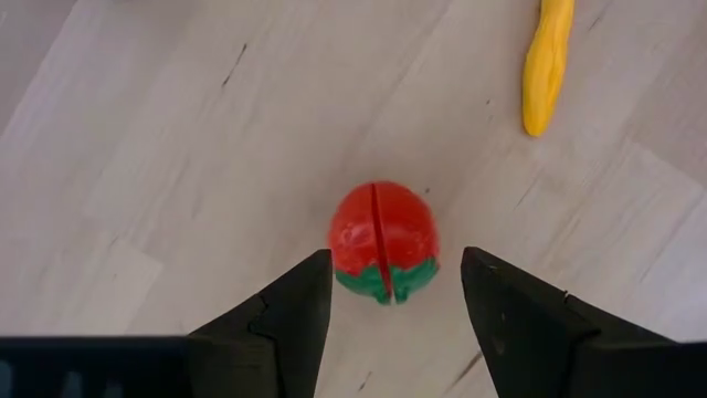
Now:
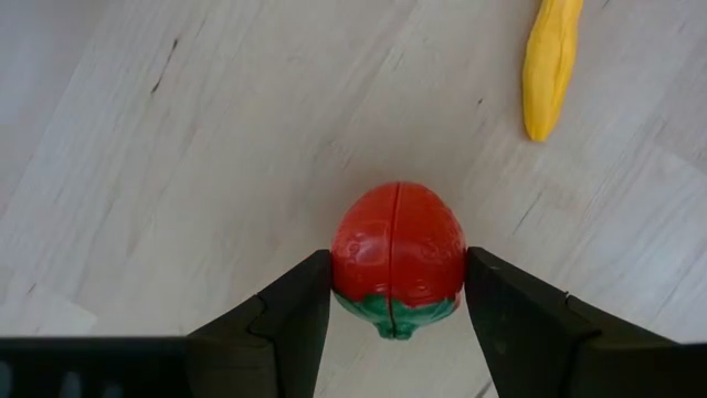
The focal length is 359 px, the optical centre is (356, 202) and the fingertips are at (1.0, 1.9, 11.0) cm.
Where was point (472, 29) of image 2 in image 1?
[483, 44]
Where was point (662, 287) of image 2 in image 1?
[641, 264]
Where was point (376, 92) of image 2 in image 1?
[402, 93]
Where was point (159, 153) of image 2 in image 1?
[223, 136]
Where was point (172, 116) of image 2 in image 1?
[237, 105]
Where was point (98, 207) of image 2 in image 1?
[170, 180]
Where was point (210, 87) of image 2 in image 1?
[268, 83]
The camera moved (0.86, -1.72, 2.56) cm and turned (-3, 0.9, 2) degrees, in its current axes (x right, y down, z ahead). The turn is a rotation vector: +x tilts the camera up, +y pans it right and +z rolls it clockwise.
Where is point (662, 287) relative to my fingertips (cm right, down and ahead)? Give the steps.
Same point in image 1: (641, 264)
Lens distortion: small
Corrected for the turn = (641, 264) rotated by (3, -0.9, -2) degrees = (632, 235)
Disparity in y = 235 - 287 = -52 px
Pixels from centre = 235 - 202 = 33 px
Depth = (focal length * move down - pixels from centre * move ahead) / disparity = (359 * (-1.72) - 33 * 2.56) / (-52) = (-617.48 - 84.48) / (-52) = -701.96 / (-52) = 13.5 cm
Right of the camera ~ 11.7 cm
Down from the camera ~ 3.3 cm
From the fingertips = (right, down, depth) - fingertips = (11.7, 3.3, 13.5) - (1.0, 1.9, 11.0) = (10.7, 1.4, 2.5) cm
Between the fingers? no
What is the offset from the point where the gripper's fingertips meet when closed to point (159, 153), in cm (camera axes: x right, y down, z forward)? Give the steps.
Same point in image 1: (223, 136)
Lens distortion: small
Corrected for the turn = (223, 136) rotated by (3, -0.9, -2) degrees = (212, 121)
Disparity in x = 212 - 159 = 53 px
Pixels from centre = 212 - 356 = -144 px
Depth = (focal length * move right - pixels from centre * move ahead) / disparity = (359 * 0.86 - (-144) * 2.56) / 53 = (308.74 - (-368.64)) / 53 = 677.38 / 53 = 12.8 cm
Right of the camera = (x - centre x) * depth / focal length = (159 - 356) * 12.8 / 359 = -7.0 cm
Down from the camera = (y - centre y) * depth / focal length = (153 - 202) * 12.8 / 359 = -1.7 cm
From the fingertips = (right, down, depth) - fingertips = (-7.0, -1.7, 12.8) - (1.0, 1.9, 11.0) = (-8.0, -3.6, 1.8) cm
Between the fingers? no
